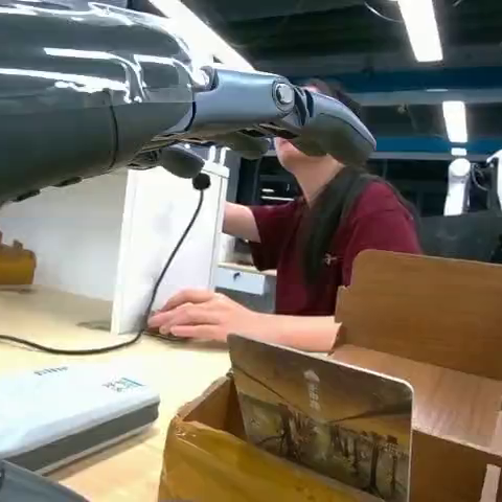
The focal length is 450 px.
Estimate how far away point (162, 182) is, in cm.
58.6
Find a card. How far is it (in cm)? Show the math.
Location: (326, 410)
Opposite edges: (237, 394), (410, 444)
Apparent size = sqrt((410 - 237)**2 + (444 - 394)**2) = 180 px
Actual size ~ 5.5 cm
Depth = focal length * actual size / apparent size = 450 * 5.5 / 180 = 13.8 cm
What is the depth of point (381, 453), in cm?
12.5
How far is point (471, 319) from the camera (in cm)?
25.2
